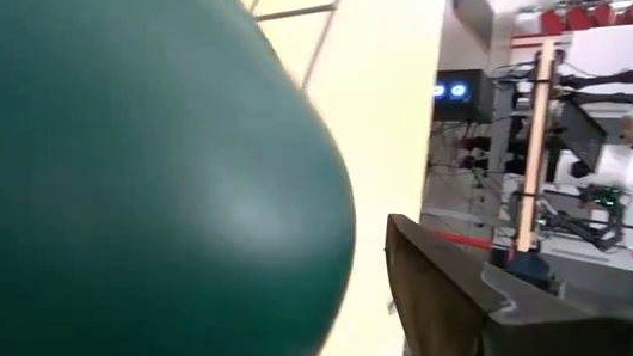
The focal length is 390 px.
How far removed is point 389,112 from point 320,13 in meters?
0.27

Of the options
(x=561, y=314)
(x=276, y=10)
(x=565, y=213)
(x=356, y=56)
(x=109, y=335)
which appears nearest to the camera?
(x=109, y=335)

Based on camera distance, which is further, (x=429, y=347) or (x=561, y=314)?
(x=429, y=347)

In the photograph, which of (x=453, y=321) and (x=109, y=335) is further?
(x=453, y=321)

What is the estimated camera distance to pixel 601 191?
2523mm

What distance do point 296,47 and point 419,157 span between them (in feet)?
1.61

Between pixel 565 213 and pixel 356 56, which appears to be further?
pixel 565 213

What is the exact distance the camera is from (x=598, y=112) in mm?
2487

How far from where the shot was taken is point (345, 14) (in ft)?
1.76

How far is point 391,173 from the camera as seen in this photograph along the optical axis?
2.446 feet

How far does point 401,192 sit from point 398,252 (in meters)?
0.73

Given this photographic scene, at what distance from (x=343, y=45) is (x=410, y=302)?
0.50 metres

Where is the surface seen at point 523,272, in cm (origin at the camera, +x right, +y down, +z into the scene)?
(133.9, 61.4, 257.9)

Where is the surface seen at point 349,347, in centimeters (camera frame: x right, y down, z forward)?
(5.8, 30.0, 69.8)

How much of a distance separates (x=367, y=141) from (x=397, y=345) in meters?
0.53

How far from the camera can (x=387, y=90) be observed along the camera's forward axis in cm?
68.5

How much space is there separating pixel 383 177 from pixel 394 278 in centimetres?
63.5

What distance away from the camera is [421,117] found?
2.758 ft

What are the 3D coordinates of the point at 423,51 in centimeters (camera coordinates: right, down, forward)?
(21.9, -25.9, 80.2)

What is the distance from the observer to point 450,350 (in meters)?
0.07

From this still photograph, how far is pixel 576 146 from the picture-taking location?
237.4cm

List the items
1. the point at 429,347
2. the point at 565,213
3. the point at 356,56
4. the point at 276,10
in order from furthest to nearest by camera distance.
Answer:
the point at 565,213 → the point at 356,56 → the point at 276,10 → the point at 429,347

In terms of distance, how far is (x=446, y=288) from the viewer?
0.07m
